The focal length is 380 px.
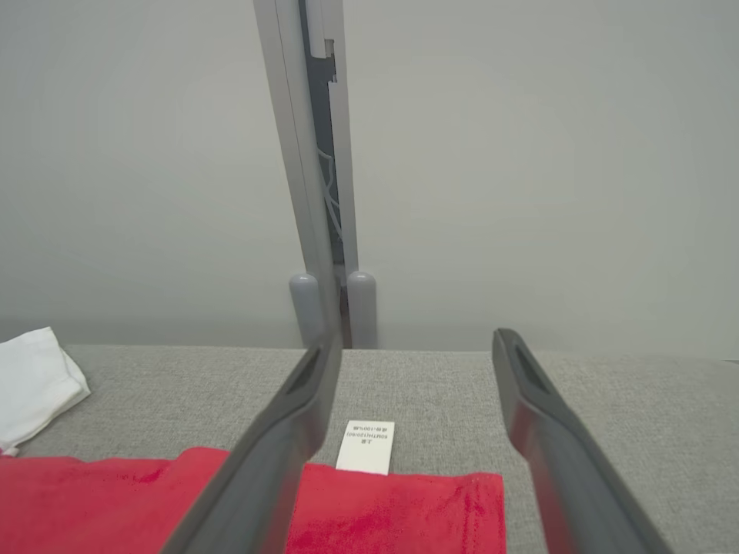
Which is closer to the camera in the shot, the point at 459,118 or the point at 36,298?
the point at 459,118

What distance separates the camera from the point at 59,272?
1.735 ft

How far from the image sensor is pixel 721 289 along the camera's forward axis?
1.518 ft

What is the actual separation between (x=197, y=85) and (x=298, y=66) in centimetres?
9.7

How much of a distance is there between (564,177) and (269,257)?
364 millimetres

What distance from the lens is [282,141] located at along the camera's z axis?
406mm

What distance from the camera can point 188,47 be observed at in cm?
35.2

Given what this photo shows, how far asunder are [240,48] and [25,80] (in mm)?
212

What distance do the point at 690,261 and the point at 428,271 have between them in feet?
1.100

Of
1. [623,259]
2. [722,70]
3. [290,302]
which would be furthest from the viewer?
[290,302]

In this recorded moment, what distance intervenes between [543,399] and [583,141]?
0.380m

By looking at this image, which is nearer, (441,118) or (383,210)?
(441,118)

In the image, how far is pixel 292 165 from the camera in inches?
16.64

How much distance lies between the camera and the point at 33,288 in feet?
1.800

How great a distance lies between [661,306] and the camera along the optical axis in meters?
0.495

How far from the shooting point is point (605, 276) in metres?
0.474

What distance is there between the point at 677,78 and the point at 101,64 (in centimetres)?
53.2

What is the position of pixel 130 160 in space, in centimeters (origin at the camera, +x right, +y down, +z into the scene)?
(-25.1, -12.3, 42.4)

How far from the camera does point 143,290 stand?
21.41 inches

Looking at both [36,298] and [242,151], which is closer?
[242,151]

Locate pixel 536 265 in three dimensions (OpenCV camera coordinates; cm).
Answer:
(21.7, -1.4, 47.5)

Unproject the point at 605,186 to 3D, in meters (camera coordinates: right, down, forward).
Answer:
(0.260, -0.100, 0.395)

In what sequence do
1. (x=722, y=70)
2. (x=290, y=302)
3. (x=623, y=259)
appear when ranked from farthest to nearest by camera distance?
1. (x=290, y=302)
2. (x=623, y=259)
3. (x=722, y=70)
